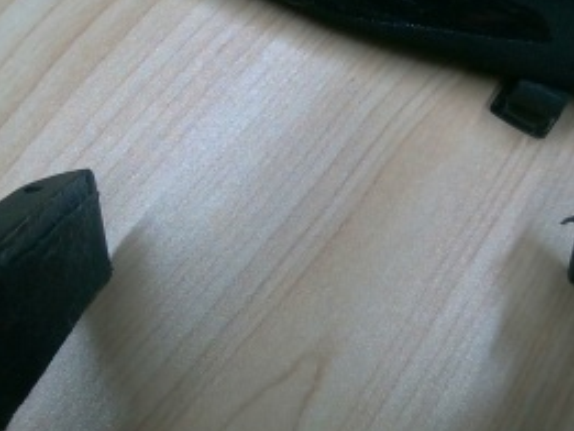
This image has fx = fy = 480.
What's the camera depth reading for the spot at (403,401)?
Around 8.8 centimetres
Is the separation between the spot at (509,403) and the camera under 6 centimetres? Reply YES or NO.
NO
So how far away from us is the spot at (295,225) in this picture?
Around 10.0 centimetres
